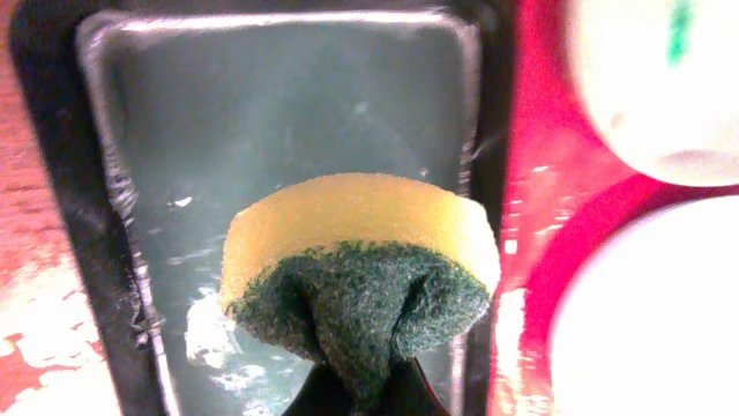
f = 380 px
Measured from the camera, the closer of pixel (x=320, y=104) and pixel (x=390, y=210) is pixel (x=390, y=210).
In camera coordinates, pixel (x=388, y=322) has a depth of 7.4 centimeters.
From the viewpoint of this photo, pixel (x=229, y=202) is 18.9 centimeters away.
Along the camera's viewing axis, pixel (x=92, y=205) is 16.5 centimeters out.
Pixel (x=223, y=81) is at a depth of 17.2 centimeters.
